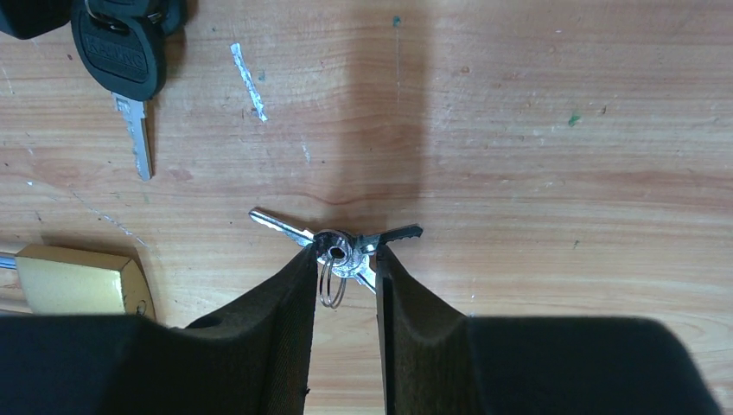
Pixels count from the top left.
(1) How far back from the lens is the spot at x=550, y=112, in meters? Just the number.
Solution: 0.123
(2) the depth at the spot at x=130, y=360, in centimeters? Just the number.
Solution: 3.4
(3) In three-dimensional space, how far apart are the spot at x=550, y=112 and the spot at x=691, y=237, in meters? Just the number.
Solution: 0.085
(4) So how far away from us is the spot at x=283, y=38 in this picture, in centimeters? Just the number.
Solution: 11.5
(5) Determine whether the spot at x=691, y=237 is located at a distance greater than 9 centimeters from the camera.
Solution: yes
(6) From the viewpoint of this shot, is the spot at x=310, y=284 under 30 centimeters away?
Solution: yes
